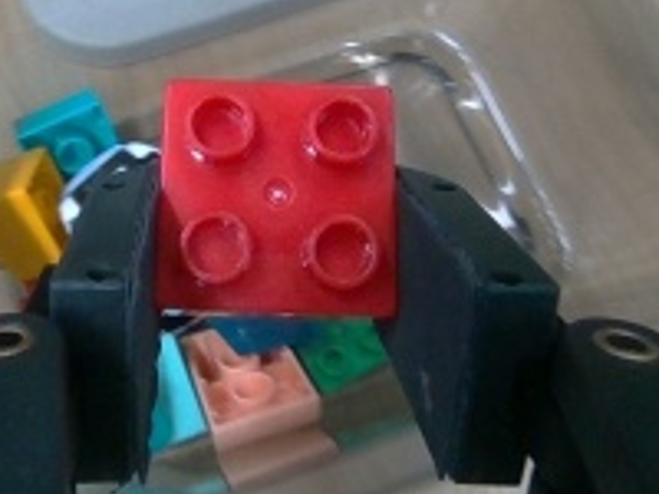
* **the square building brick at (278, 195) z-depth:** 10.0 centimeters
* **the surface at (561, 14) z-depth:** 31.9 centimeters
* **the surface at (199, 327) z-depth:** 23.7 centimeters
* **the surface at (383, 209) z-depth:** 10.2 centimeters
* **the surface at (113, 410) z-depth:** 7.5 centimeters
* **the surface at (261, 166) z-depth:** 10.0 centimeters
